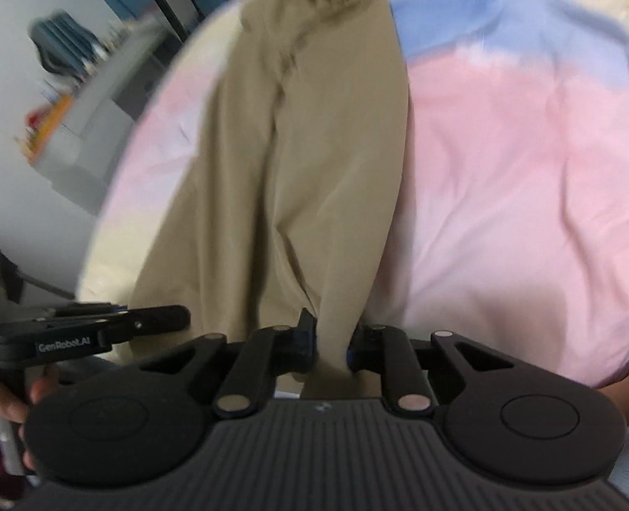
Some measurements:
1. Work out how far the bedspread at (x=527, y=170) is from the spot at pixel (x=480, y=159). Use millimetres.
36 millimeters.
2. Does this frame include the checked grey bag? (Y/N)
N.
